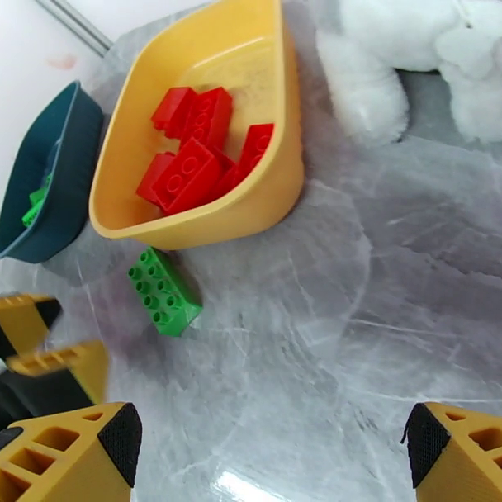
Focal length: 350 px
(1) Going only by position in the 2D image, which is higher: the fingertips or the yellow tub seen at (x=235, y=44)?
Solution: the yellow tub seen at (x=235, y=44)
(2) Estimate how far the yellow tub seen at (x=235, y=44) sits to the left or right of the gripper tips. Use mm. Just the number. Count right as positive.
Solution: -38
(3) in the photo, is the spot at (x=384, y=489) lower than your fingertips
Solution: yes
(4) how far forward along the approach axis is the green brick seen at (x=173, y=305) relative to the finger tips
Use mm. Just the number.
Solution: 127
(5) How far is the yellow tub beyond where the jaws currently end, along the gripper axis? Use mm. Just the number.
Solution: 319
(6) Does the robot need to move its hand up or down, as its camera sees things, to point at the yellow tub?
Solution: up
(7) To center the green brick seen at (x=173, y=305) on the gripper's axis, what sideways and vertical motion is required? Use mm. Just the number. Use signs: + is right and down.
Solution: -67, 50
